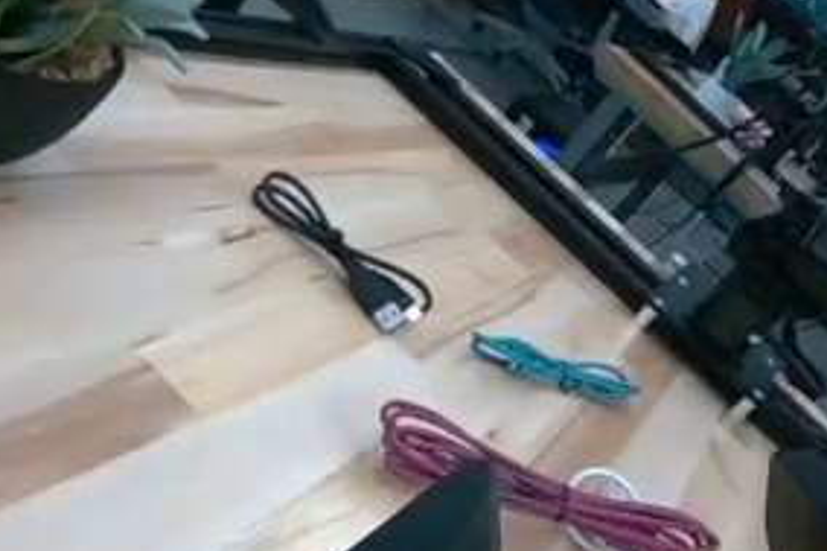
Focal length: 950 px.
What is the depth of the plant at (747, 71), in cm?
221.7
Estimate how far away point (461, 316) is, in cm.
55.2
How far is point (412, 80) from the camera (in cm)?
79.6
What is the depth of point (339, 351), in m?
0.439
